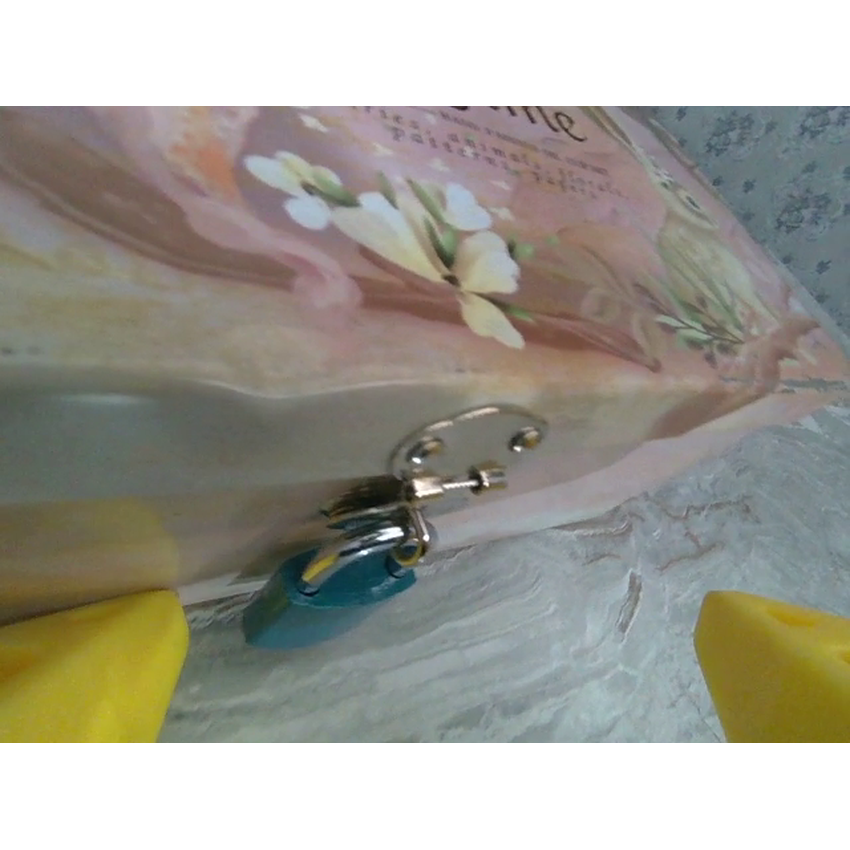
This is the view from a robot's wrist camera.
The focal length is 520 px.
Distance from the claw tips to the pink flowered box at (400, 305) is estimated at 5.9 centimeters.
